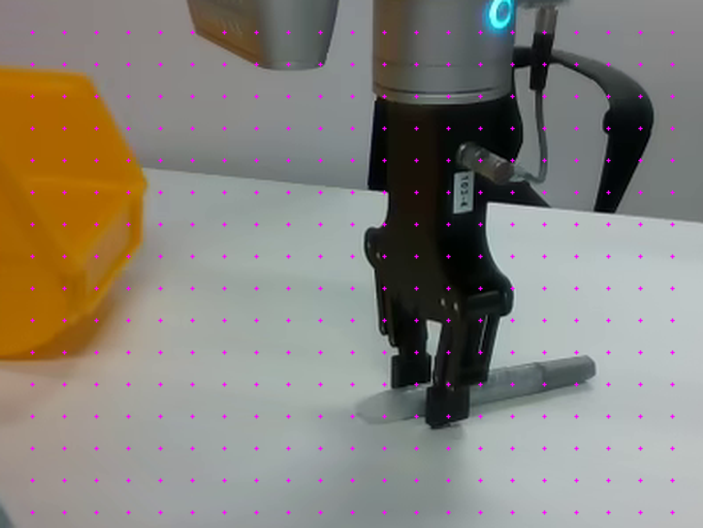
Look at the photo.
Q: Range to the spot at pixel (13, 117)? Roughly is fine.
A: 60 centimeters
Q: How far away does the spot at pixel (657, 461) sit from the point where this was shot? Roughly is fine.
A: 49 centimeters
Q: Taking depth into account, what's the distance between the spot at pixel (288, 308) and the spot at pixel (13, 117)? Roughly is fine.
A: 19 centimeters
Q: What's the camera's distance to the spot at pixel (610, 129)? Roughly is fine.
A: 157 centimeters
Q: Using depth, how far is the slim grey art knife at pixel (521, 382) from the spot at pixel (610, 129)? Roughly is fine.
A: 111 centimeters
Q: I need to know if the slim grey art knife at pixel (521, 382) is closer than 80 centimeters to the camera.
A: yes
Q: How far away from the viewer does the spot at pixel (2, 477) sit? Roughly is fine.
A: 43 centimeters
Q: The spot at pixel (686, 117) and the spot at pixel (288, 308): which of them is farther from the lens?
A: the spot at pixel (686, 117)
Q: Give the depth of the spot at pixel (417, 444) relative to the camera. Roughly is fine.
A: 48 centimeters
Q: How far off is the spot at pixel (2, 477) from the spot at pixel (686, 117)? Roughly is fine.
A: 251 centimeters
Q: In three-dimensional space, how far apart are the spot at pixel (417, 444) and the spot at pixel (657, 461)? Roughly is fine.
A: 11 centimeters
